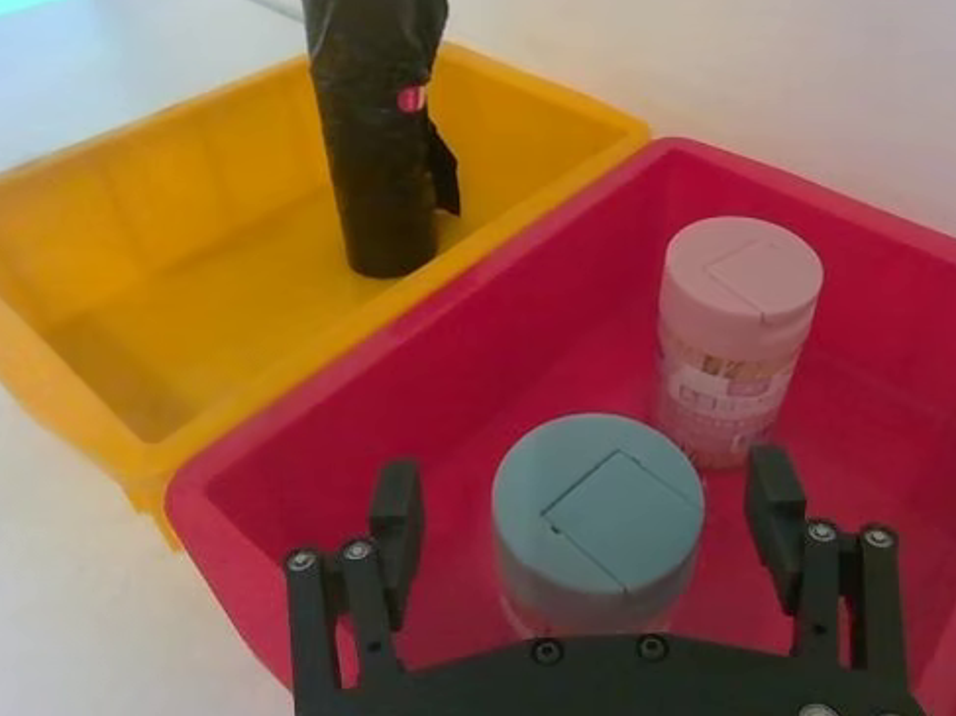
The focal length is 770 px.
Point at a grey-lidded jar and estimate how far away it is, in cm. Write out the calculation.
Location: (597, 518)
Opposite edges: (491, 523), (701, 523)
Span in the image = 701 − 491 = 210 px
Actual span ≈ 4.6 cm
Depth = focal length × actual span ÷ span in the image = 770 × 4.6 ÷ 210 = 16.9 cm
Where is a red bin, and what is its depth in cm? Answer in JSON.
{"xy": [947, 491], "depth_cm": 27.1}
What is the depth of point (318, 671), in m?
0.127
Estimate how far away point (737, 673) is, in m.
0.107
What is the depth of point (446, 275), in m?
0.251
